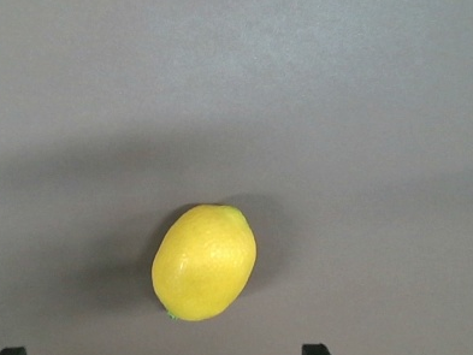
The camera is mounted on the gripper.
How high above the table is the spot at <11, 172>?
It's 0.0cm up.
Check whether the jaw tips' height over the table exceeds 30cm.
No
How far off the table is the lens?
The camera is at 33.4cm.
